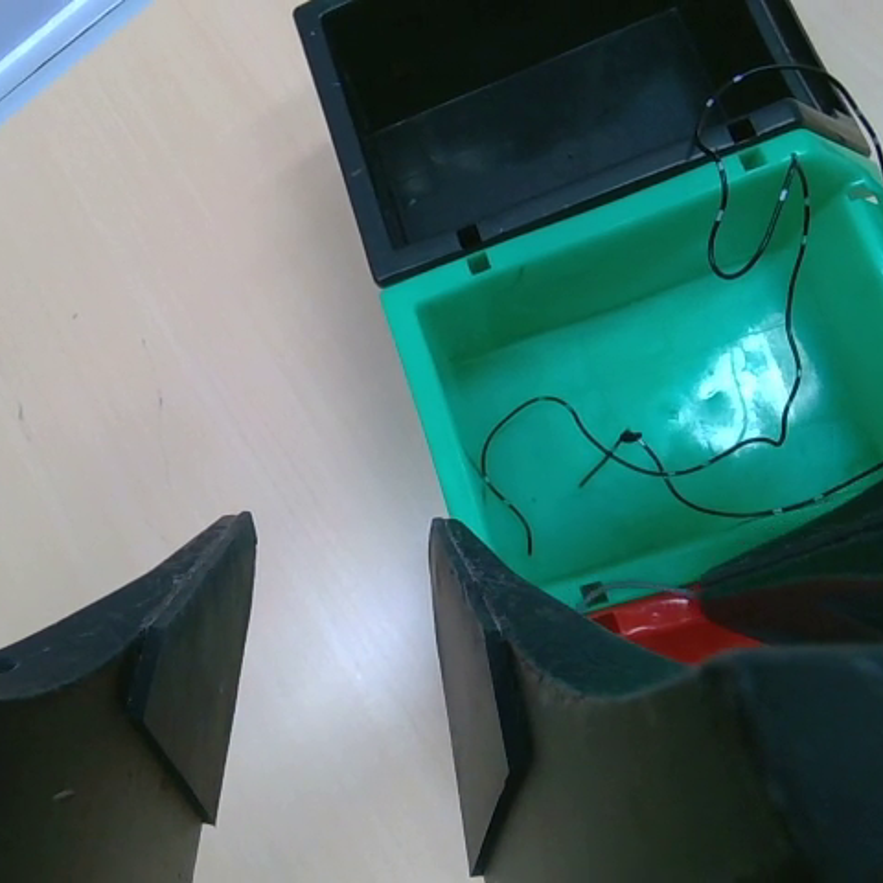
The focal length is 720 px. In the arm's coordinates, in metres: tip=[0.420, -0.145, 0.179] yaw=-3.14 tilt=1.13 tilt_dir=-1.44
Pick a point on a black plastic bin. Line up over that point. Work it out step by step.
Black plastic bin: pixel (486, 118)
Going straight down, the gripper lands at: (454, 570)
Error right in the picture: about 0.023 m
Error up in the picture: about 0.200 m
Picture right, in the arm's axes = (cos(yaw), sin(yaw)) = (cos(-3.14), sin(-3.14)) = (-1.000, -0.002)
Picture up, in the arm's axes = (-sin(yaw), cos(yaw)) = (0.002, -1.000)
Move = error right * picture right + error up * picture up = 0.023 * (-1.000, -0.002) + 0.200 * (0.002, -1.000) = (-0.023, -0.200) m
Goal = tip + move = (0.420, -0.145) + (-0.023, -0.200) = (0.397, -0.345) m
Length of the move = sqrt((-0.023)^2 + (-0.200)^2) = 0.201 m
Lined up before the move (within 0.02 m)? 0.201 >= 0.02, so no
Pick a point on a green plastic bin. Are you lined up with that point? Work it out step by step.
Green plastic bin: pixel (602, 311)
Going straight down, the gripper lands at: (454, 570)
Error right in the picture: about 0.066 m
Error up in the picture: about 0.104 m
Picture right, in the arm's axes = (cos(yaw), sin(yaw)) = (cos(-3.14), sin(-3.14)) = (-1.000, -0.002)
Picture up, in the arm's axes = (-sin(yaw), cos(yaw)) = (0.002, -1.000)
Move = error right * picture right + error up * picture up = 0.066 * (-1.000, -0.002) + 0.104 * (0.002, -1.000) = (-0.066, -0.104) m
Goal = tip + move = (0.420, -0.145) + (-0.066, -0.104) = (0.354, -0.249) m
Length of the move = sqrt((-0.066)^2 + (-0.104)^2) = 0.123 m
Lined up (within 0.02 m)? 0.123 >= 0.02, so no
